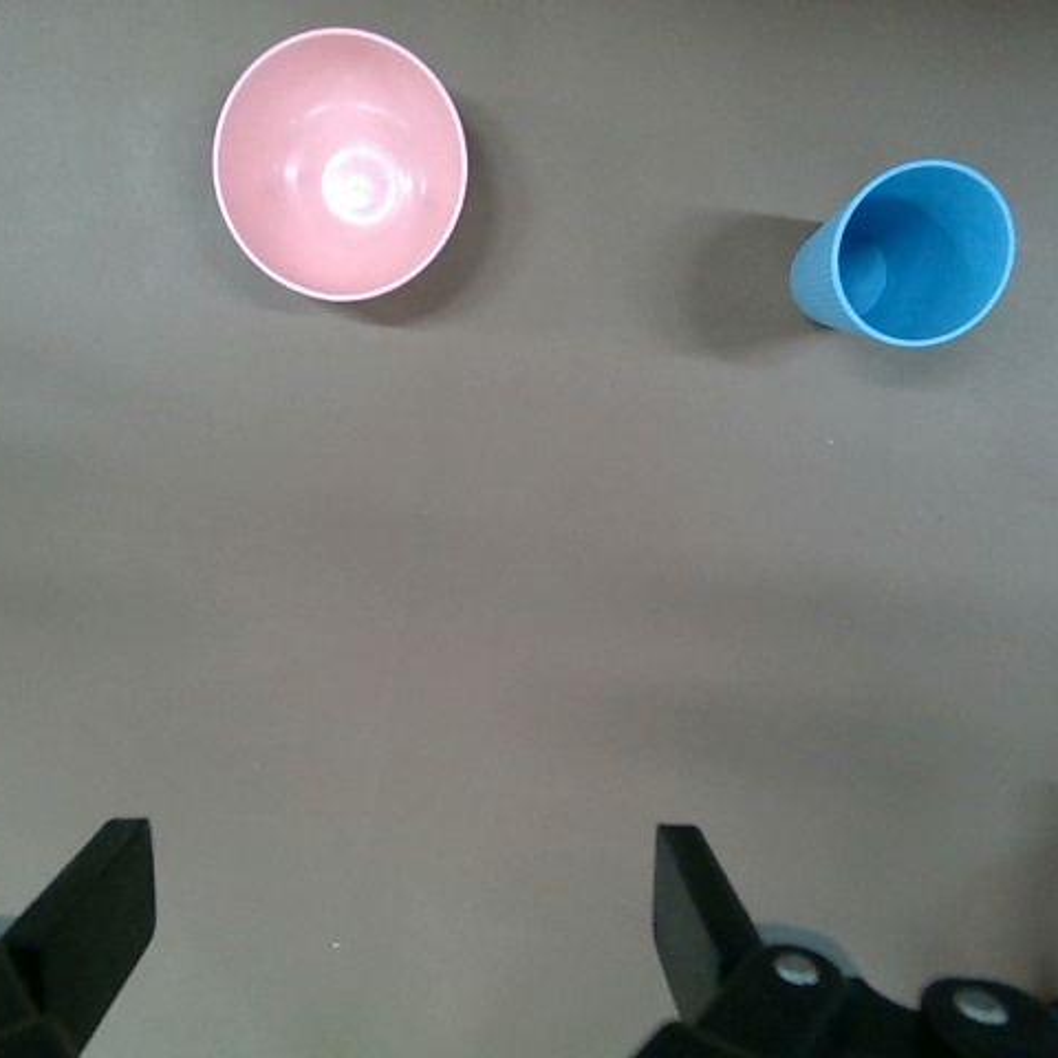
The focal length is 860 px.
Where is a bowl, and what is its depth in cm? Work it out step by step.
Location: (338, 144)
Opposite edges: (214, 165), (466, 165)
Size in the image = 466 - 214 = 252 px
Real size: about 13.4 cm
Depth = focal length * real size / size in the image = 860 * 13.4 / 252 = 45.7 cm
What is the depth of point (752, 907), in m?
0.578
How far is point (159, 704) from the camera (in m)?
0.572
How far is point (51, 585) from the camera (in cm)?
55.9
